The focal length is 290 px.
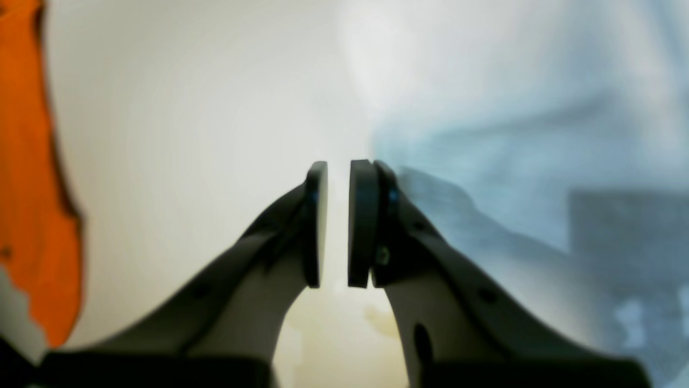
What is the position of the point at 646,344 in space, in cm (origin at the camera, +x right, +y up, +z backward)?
(12.0, -6.0, -11.6)

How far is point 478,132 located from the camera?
0.425 ft

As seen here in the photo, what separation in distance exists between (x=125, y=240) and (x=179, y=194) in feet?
0.26

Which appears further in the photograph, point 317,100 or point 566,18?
point 317,100

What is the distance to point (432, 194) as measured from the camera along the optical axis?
0.477ft

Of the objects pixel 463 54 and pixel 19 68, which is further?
pixel 19 68

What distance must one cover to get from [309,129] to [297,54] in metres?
0.04

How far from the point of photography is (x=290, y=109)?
0.589 ft

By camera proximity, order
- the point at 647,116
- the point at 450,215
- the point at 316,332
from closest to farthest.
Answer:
the point at 647,116
the point at 450,215
the point at 316,332

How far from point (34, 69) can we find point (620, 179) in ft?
1.42

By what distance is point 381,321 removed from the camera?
0.18 metres

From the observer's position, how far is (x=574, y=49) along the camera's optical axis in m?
0.11

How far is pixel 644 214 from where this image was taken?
4.31 inches

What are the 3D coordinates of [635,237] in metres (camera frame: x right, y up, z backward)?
(0.111, -0.016, -0.112)

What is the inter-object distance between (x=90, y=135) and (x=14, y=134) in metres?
0.08

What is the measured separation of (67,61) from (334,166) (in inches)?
10.95

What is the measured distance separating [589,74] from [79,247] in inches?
15.84

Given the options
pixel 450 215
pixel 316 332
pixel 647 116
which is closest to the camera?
pixel 647 116

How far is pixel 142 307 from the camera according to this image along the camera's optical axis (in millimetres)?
273

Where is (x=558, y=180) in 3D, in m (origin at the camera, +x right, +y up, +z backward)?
(0.086, 0.007, -0.120)

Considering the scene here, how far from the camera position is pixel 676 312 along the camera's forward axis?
0.11 metres

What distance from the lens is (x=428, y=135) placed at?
0.14m

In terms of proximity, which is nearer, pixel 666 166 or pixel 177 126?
pixel 666 166
